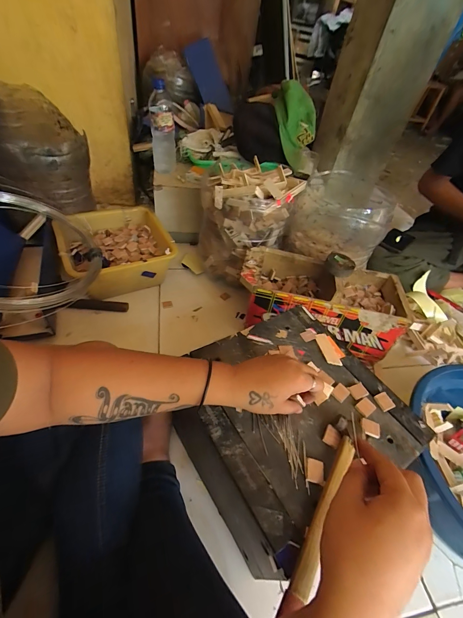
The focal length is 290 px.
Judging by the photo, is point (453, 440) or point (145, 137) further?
point (145, 137)

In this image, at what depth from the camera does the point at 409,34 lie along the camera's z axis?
86.8 centimetres

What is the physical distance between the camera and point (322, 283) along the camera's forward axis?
0.76m

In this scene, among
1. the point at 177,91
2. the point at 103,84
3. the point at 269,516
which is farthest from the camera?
the point at 177,91

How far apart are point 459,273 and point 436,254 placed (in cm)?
16.0

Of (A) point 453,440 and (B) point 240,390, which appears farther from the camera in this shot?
(A) point 453,440

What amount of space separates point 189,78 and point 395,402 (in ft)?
4.49

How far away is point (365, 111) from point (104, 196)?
0.98m

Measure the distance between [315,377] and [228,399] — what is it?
0.11 m

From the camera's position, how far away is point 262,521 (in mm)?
305

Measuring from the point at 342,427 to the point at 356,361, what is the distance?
0.443 feet

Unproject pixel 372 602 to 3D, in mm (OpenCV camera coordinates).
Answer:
(82, 169, 165)

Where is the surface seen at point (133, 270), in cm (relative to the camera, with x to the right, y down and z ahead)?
(-24.0, -9.4, 69.7)

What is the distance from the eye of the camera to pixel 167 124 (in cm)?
78.7

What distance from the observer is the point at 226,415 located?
378 mm

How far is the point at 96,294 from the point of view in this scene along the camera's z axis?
723mm

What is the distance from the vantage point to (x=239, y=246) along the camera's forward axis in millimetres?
751

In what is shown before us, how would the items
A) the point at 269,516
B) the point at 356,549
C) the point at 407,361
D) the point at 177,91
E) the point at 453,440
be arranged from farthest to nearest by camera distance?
1. the point at 177,91
2. the point at 407,361
3. the point at 453,440
4. the point at 269,516
5. the point at 356,549

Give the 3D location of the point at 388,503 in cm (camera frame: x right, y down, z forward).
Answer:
(10.9, 13.5, 19.8)

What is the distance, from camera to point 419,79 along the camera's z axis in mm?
955

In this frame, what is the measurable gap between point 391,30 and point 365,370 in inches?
41.02

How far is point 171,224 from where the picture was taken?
3.040 ft

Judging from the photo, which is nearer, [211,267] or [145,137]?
[211,267]
